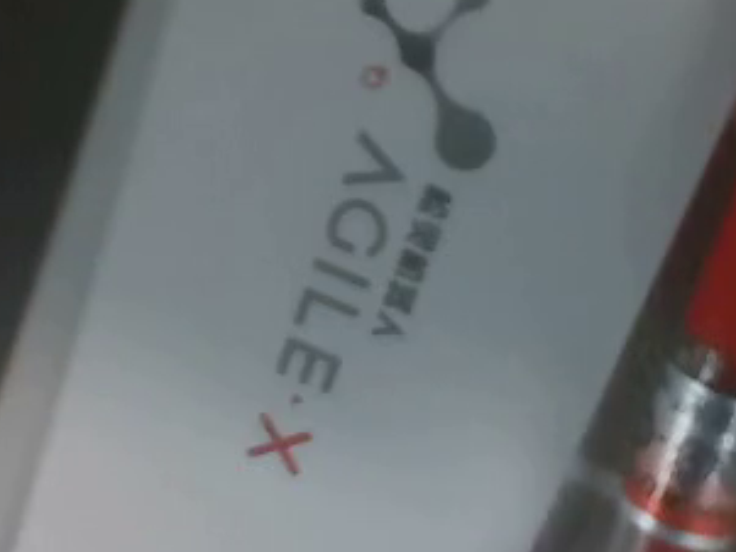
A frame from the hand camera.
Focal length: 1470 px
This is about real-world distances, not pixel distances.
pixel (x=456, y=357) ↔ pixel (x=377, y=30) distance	0.033 m
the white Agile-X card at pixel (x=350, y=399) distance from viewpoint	0.151 m
